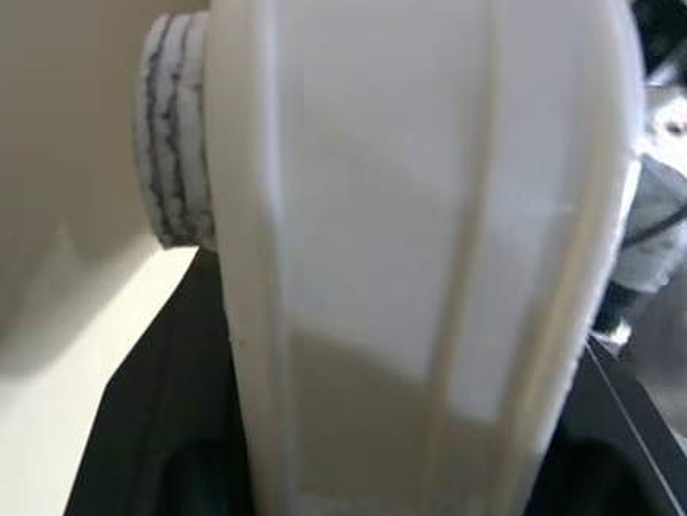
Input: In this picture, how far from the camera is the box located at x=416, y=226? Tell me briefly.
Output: Somewhere near 5.5 cm.
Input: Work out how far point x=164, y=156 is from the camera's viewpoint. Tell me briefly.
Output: 5.9 cm.
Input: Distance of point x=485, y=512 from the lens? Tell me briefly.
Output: Close to 6.2 cm.
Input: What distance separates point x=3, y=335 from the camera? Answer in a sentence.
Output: It's 8.2 cm away.
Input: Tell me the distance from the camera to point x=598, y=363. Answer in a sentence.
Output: It's about 6.9 cm away.
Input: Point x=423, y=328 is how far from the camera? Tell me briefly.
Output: Roughly 5.6 cm from the viewpoint.
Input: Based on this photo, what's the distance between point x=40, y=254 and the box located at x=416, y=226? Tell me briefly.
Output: ~5.6 cm
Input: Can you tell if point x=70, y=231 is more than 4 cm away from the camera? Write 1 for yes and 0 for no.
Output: 1
